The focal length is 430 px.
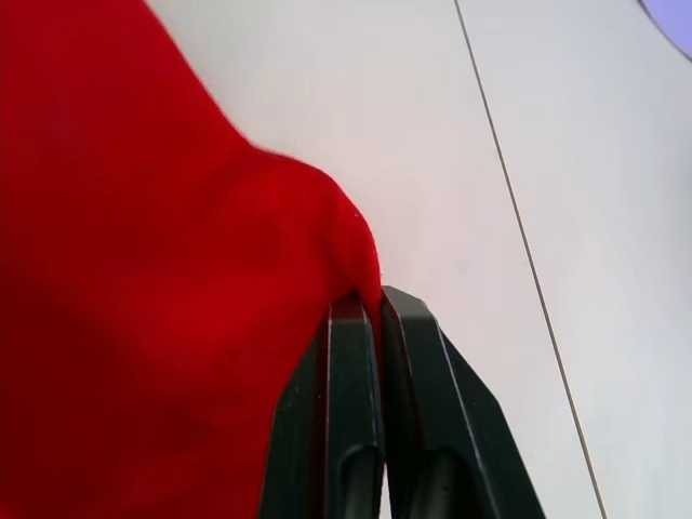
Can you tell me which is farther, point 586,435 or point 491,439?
point 586,435

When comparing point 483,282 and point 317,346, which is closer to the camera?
point 317,346

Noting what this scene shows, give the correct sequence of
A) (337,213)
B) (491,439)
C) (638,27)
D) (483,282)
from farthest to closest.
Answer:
1. (638,27)
2. (483,282)
3. (337,213)
4. (491,439)

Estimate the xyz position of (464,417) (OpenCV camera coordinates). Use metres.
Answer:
(0.016, 0.023, 0.059)

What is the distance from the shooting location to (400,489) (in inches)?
2.54

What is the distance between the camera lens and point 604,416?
0.571ft

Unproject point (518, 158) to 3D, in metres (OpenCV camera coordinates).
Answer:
(0.074, -0.043, 0.185)

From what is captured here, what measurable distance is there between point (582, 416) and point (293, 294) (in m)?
0.14

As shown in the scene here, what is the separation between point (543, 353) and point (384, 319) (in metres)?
0.11

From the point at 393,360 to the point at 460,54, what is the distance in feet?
0.51

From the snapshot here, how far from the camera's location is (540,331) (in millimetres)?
167

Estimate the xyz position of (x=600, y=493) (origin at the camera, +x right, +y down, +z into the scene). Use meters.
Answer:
(0.097, 0.091, 0.163)

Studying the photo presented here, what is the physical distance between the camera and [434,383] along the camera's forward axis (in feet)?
0.21

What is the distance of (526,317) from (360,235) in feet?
0.32

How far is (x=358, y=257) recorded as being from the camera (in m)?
0.10

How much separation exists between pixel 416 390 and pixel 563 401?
5.21 inches

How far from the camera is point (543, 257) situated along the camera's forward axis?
7.01 inches

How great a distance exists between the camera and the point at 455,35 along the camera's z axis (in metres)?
0.18

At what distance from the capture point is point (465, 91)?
0.18 meters

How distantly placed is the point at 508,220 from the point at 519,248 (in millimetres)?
12

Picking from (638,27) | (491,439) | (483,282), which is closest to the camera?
(491,439)

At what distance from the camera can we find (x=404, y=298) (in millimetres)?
81
